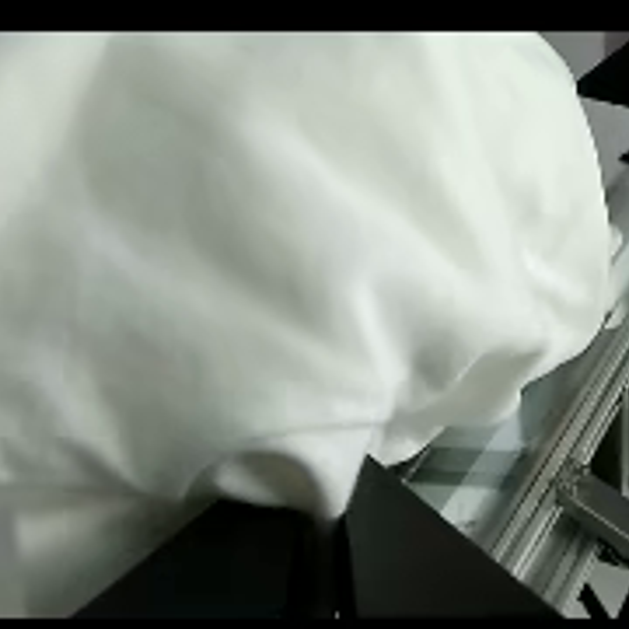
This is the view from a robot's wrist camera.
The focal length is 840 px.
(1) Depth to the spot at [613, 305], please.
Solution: The depth is 637mm.
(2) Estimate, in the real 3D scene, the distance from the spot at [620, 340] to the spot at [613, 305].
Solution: About 45mm, straight-line.
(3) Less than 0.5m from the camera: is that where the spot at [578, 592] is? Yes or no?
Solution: No
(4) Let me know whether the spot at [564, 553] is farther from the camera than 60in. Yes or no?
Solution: No
